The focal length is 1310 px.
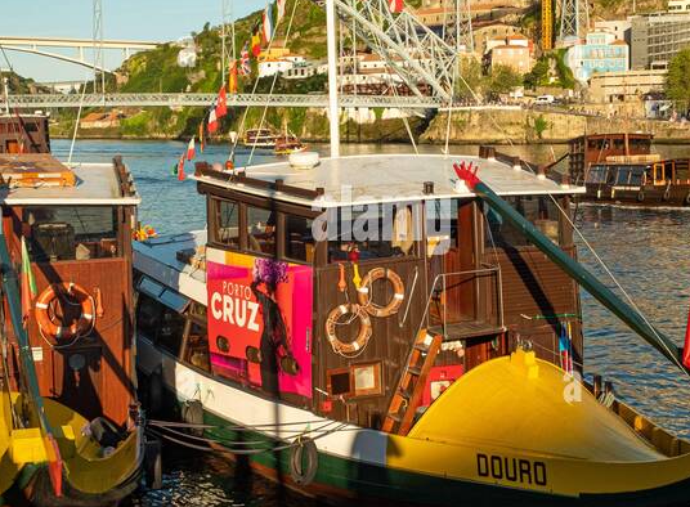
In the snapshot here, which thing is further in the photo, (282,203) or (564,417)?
(282,203)

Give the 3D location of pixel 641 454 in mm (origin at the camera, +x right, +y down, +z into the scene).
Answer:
(4020, 2730, 17656)

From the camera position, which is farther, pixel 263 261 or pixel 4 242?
pixel 263 261

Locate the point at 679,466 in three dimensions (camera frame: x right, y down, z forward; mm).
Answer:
(4063, 2592, 15836)

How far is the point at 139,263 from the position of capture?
33910mm

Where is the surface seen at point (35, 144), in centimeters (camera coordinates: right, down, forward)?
(-1114, -391, 4776)

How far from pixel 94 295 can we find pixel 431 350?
17.8ft

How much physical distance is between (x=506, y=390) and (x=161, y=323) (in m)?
12.8

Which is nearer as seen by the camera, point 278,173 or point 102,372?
point 102,372

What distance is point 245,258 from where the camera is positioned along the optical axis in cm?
2331

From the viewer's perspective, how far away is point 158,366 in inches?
1090

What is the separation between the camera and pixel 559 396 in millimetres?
18961

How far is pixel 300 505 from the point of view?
22492 mm

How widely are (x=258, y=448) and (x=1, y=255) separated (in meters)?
6.10

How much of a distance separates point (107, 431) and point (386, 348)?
4640 mm

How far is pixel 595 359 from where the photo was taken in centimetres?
3537

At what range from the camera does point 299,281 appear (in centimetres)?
2137

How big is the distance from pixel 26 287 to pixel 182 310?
28.7 feet

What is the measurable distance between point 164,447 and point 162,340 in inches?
130

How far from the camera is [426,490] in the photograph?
1902cm

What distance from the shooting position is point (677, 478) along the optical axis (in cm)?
1583
